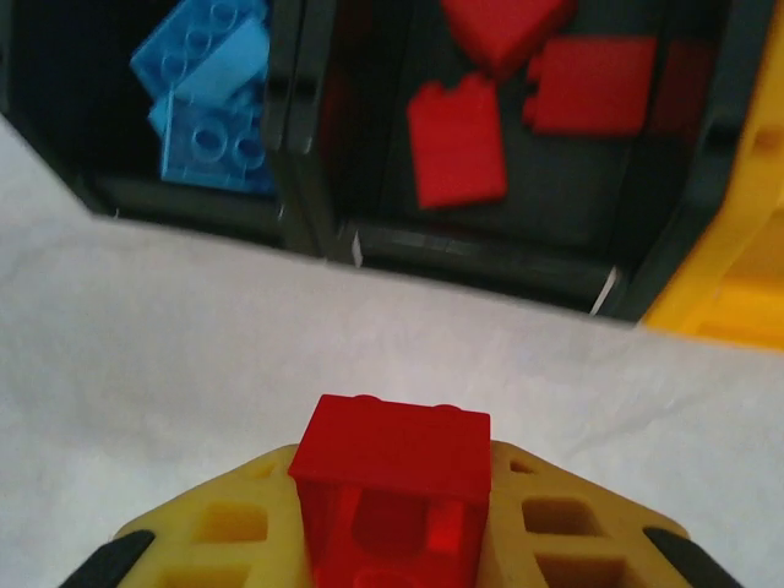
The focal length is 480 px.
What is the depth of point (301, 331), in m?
0.24
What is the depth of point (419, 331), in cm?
22.2
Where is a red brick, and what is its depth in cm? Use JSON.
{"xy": [392, 447], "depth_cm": 8.0}
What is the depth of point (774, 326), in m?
0.15
